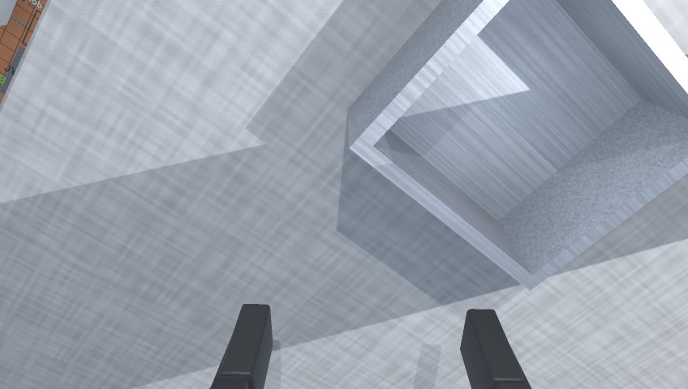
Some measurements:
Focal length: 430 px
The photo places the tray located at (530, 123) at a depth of 0.175 meters.
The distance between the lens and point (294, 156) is 0.184 meters.
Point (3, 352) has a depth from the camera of 0.239 meters.
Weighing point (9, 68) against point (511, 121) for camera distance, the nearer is point (511, 121).
